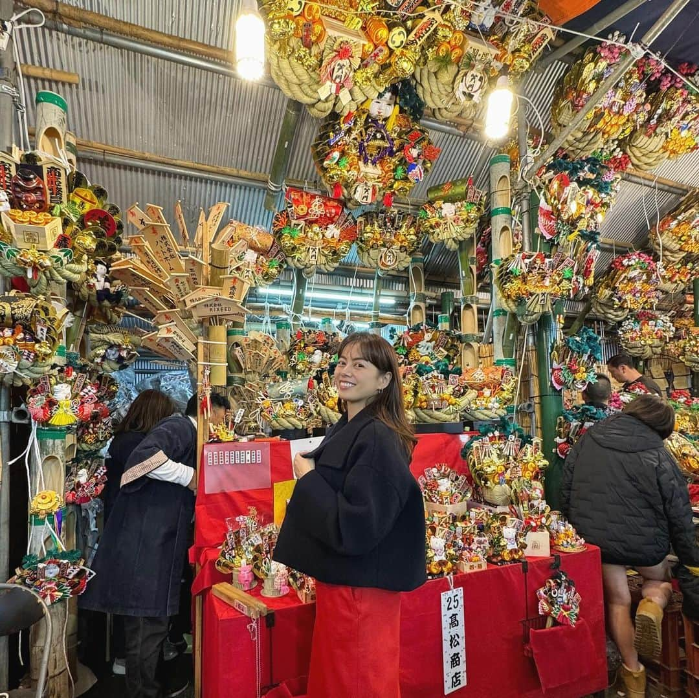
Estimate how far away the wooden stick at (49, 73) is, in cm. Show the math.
Edge pixels: (20, 69), (79, 80)
Actual span ≈ 37.7 cm
Apparent span = √((79 − 20)² + (80 − 69)²) = 60 px
Focal length ≈ 500 px
Depth = focal length × actual span / apparent span = 500 × 37.7 / 60 = 314.2 cm
